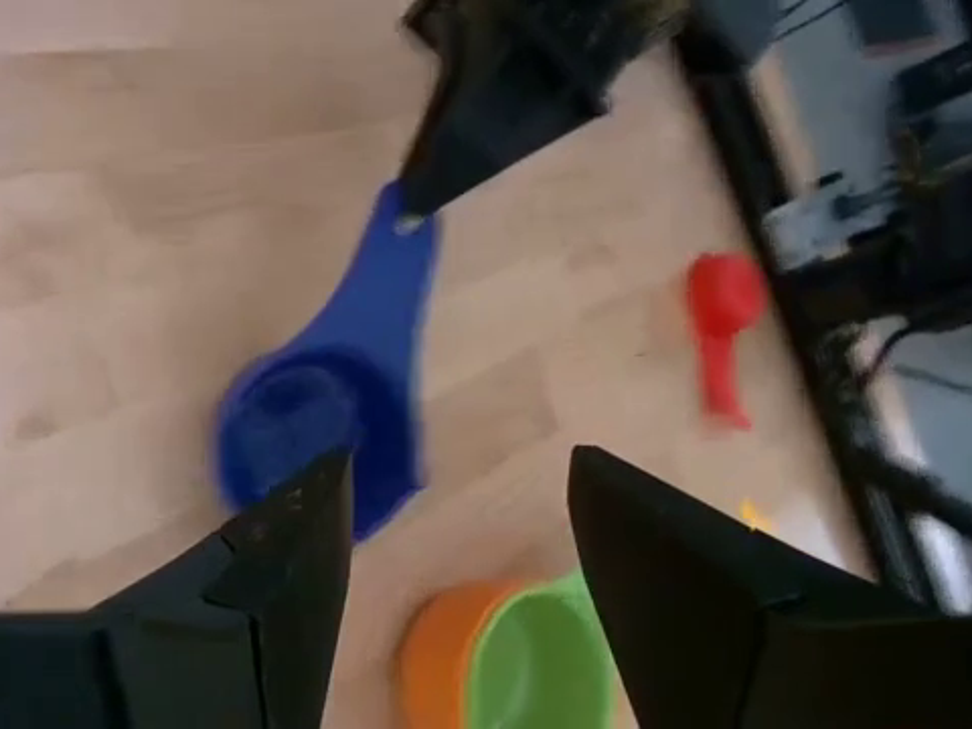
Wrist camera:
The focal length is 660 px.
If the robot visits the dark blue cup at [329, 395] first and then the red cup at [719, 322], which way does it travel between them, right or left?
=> right
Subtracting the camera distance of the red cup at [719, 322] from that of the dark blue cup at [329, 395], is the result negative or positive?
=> negative
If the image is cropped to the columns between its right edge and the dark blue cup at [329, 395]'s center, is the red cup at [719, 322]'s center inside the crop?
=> yes
